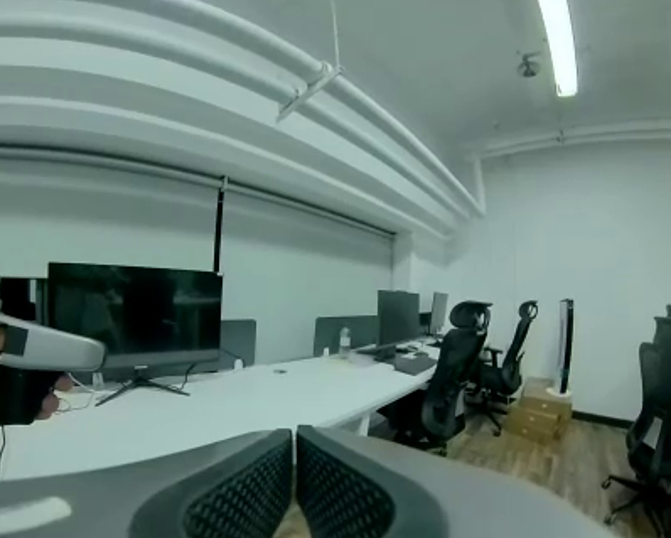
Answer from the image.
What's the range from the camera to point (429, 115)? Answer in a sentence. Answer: Point (429, 115) sits 2631 millimetres from the camera.
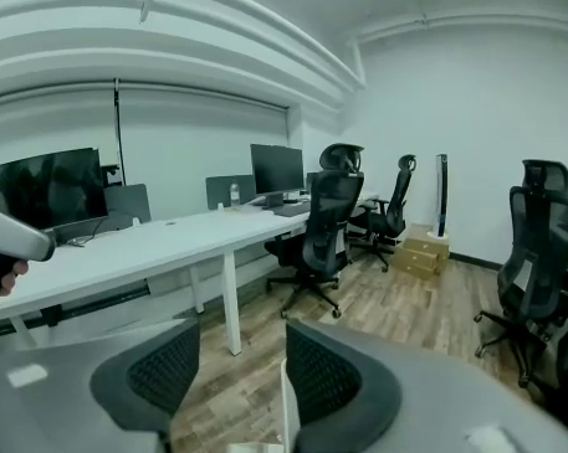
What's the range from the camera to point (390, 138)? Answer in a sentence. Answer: Point (390, 138) sits 2283 millimetres from the camera.
